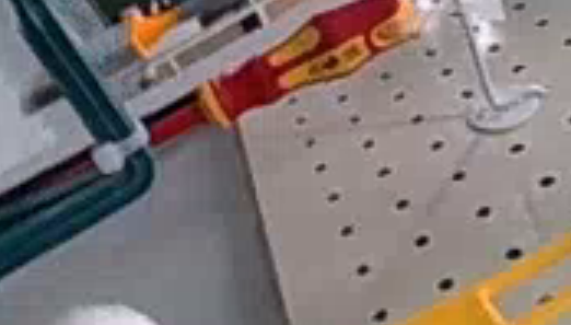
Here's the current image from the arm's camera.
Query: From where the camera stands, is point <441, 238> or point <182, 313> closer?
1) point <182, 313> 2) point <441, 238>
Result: 2)
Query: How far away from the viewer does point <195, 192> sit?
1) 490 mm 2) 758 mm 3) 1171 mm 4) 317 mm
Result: 1)
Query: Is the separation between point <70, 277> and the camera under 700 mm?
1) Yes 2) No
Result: 1)
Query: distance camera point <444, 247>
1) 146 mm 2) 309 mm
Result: 2)
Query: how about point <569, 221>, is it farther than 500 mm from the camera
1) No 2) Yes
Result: 1)
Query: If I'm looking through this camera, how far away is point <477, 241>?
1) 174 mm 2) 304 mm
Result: 2)
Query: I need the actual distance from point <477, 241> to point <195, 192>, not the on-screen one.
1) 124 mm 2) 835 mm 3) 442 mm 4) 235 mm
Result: 4)
